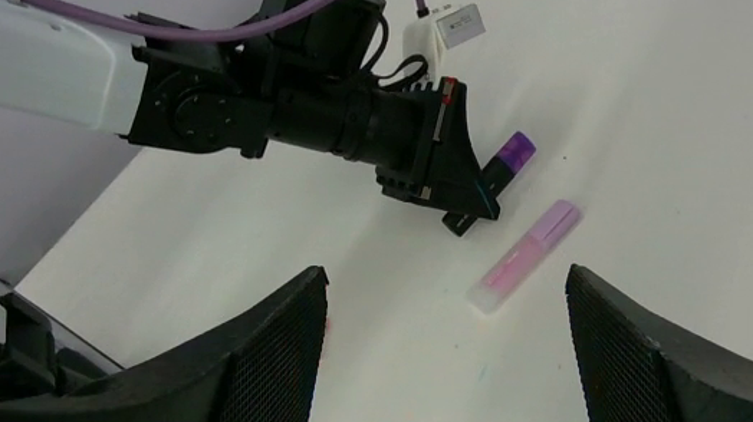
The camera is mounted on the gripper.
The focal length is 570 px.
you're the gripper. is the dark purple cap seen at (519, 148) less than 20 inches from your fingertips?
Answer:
yep
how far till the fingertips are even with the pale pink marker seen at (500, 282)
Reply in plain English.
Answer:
The along-axis distance from the fingertips to the pale pink marker seen at (500, 282) works out to 16.2 centimeters.
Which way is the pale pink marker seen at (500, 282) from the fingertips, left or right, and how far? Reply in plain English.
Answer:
The lateral move that lines the hand up with the pale pink marker seen at (500, 282) is 4.3 centimeters to the right.
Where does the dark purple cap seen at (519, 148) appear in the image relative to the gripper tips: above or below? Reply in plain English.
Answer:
The dark purple cap seen at (519, 148) appears above the gripper tips in the image.
